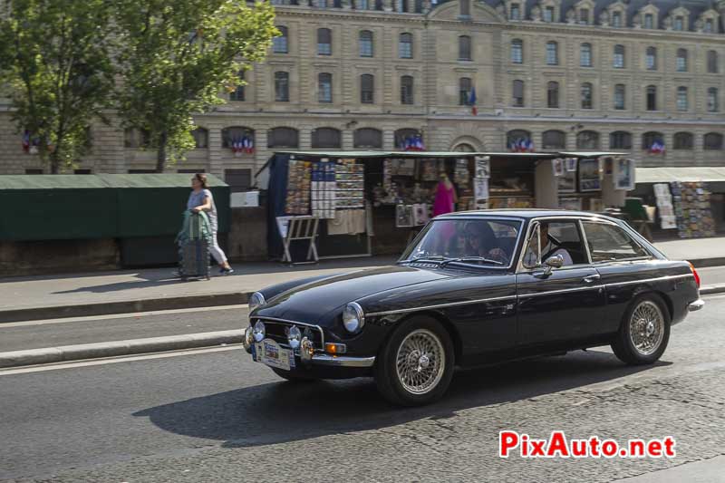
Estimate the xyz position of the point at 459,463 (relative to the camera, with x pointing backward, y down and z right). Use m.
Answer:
(-4.95, 1.36, 0.60)

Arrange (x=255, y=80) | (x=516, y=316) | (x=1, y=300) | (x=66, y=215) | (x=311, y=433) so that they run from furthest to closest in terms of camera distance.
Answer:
(x=255, y=80)
(x=66, y=215)
(x=1, y=300)
(x=516, y=316)
(x=311, y=433)

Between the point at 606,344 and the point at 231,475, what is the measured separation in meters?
4.09

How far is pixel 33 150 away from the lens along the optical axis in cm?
5519

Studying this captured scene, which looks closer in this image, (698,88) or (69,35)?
(69,35)

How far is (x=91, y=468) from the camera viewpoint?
4.91 m

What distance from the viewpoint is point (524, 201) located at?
69.6 feet

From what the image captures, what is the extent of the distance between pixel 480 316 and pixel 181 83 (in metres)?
39.5

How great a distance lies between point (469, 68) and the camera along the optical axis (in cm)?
6688

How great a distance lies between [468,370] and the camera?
25.3 ft

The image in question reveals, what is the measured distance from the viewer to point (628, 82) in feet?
241

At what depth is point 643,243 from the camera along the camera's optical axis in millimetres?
8031

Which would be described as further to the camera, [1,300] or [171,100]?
[171,100]

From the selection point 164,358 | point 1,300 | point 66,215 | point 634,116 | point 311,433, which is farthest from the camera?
point 634,116

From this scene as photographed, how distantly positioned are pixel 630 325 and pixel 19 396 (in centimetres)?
548

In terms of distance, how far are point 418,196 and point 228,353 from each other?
453 inches

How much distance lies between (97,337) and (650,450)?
6.71 m

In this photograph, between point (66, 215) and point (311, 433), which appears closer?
point (311, 433)

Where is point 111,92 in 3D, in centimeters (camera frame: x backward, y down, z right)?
(-5050, -931, -1576)

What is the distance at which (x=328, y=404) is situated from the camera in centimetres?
641

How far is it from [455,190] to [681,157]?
6146 cm

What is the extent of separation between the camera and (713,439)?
5.39m

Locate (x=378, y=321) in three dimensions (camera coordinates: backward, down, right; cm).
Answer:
(-591, 59, 12)
